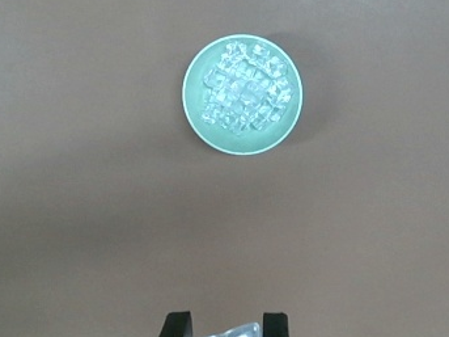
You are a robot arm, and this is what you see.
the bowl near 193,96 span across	13.5 cm.
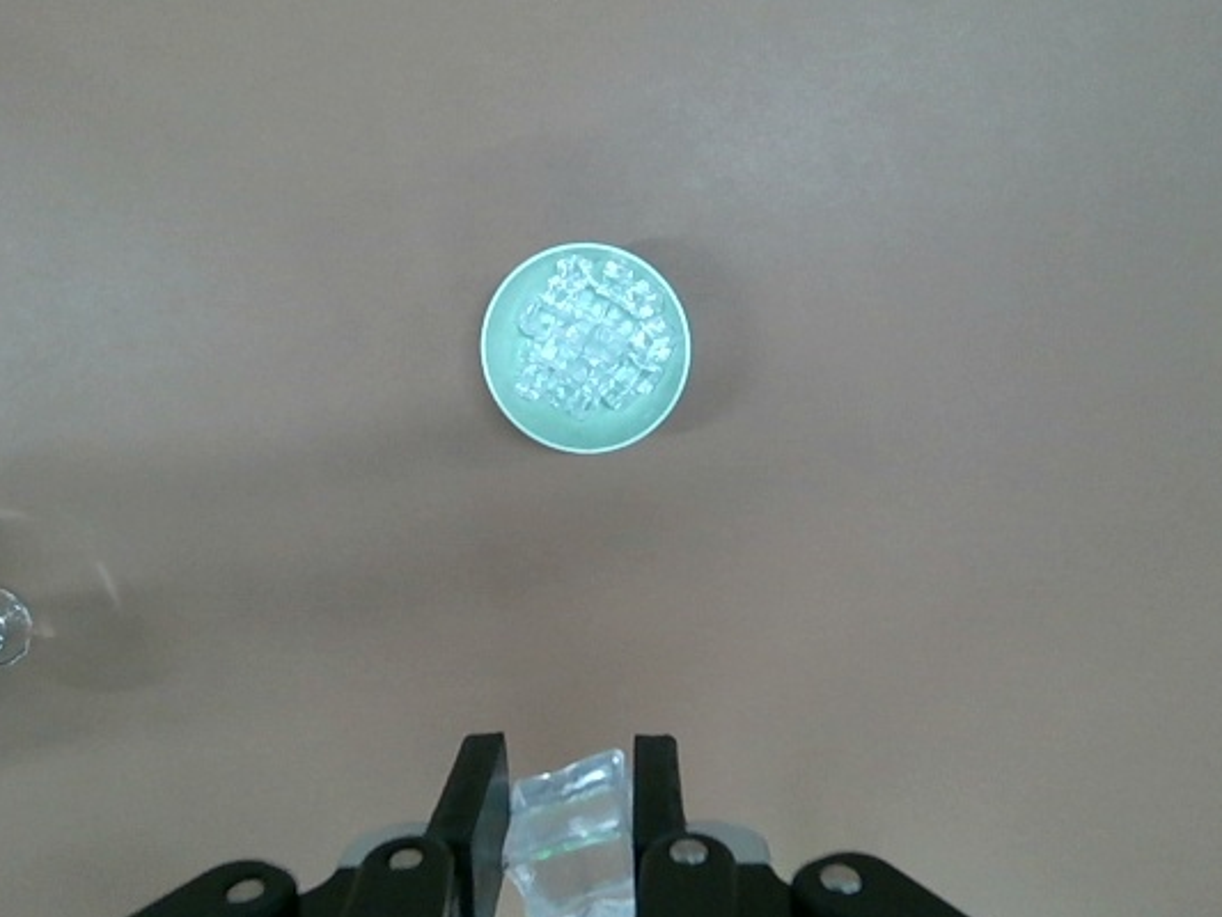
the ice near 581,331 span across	10.1 cm.
